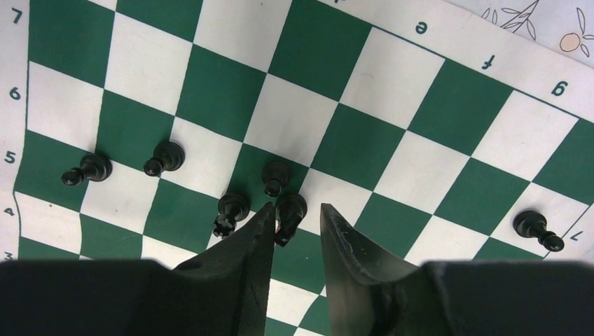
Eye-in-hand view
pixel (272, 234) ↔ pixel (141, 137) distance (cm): 9.1
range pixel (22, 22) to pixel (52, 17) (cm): 1.5
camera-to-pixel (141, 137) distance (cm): 15.8
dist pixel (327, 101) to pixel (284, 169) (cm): 4.1
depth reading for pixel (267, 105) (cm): 14.9
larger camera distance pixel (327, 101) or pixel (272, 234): pixel (327, 101)
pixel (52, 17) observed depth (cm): 13.9
